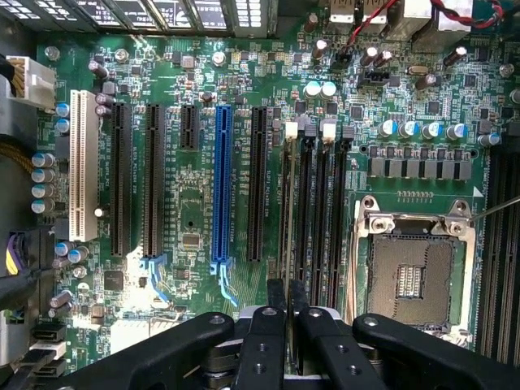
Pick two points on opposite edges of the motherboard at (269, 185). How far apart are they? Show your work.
Physical size ≈ 27.0 cm
Endpoints: (38, 199), (488, 173)
Apparent size = sqrt((488 - 38)^2 + (199 - 173)^2) = 451 px
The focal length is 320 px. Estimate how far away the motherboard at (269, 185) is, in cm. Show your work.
Distance = focal length * physical size / apparent size = 320 * 27.0 / 451 = 19.2 cm
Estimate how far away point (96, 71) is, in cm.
18.2
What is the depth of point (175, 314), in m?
0.198
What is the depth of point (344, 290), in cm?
19.5
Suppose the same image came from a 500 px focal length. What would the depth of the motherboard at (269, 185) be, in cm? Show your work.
Distance = focal length * physical size / apparent size = 500 * 27.0 / 451 = 29.9 cm
